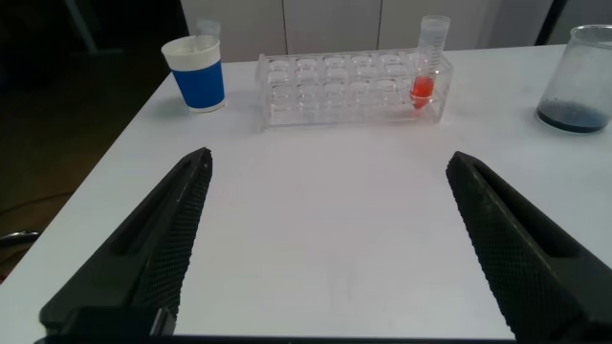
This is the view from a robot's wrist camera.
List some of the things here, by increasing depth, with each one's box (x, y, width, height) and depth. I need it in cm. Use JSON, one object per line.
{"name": "plastic centrifuge tube", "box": [410, 15, 40, 94], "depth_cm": 34.3}
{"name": "clear beaker", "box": [536, 25, 76, 108], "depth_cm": 35.2}
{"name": "clear plastic tube rack", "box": [256, 49, 197, 78], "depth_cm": 39.3}
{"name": "blue and white cup", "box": [162, 35, 63, 78], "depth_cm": 40.5}

